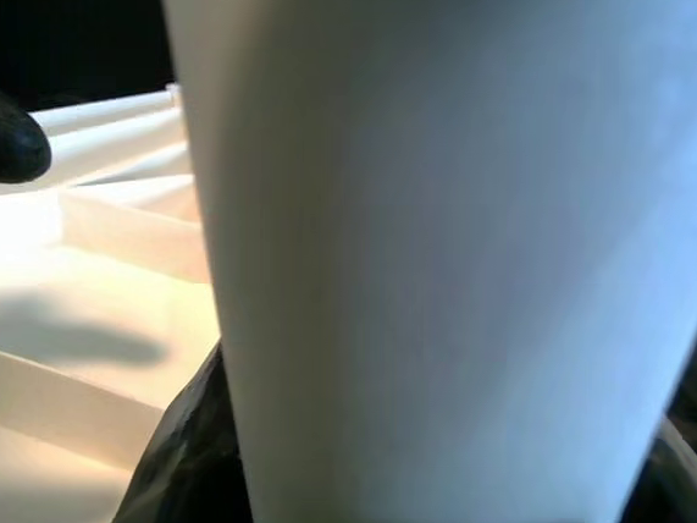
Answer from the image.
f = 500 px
How far is the surface at <188, 401> away from the surface at <1, 154>?

Approx. 3.5 inches

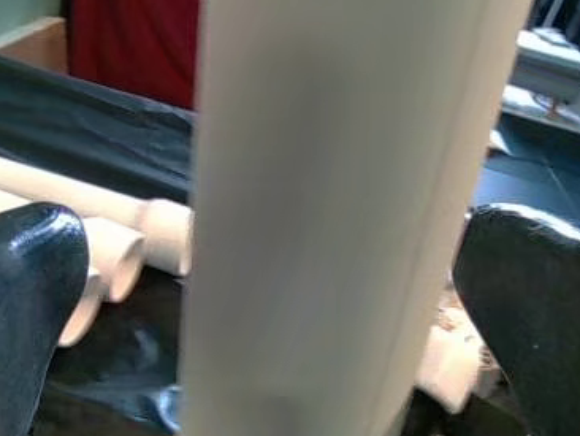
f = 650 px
How far is the surface at <509, 349> away from the surface at <314, 341>?

Approx. 1.2 inches

